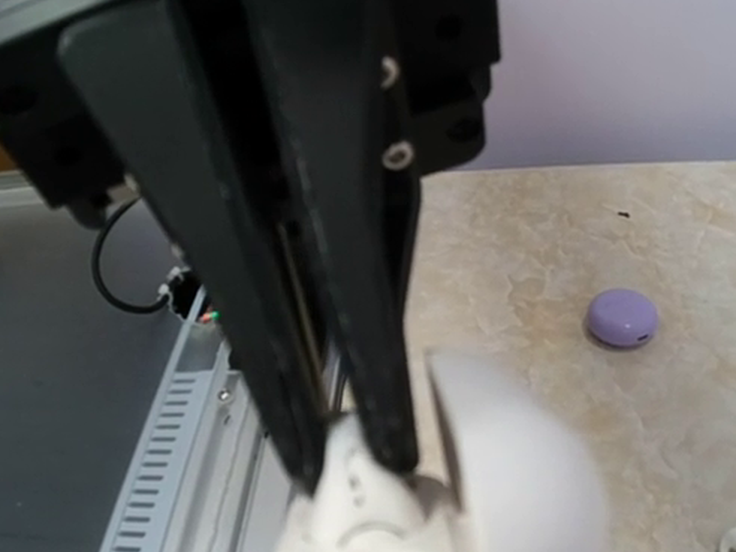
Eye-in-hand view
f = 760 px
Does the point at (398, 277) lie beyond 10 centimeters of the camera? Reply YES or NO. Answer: YES
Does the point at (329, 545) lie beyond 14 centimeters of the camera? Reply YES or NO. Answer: NO
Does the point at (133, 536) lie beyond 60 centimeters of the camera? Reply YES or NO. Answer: NO
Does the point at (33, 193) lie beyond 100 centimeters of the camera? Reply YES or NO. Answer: NO
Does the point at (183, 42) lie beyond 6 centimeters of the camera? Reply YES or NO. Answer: YES
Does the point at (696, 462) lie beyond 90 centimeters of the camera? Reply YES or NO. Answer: NO
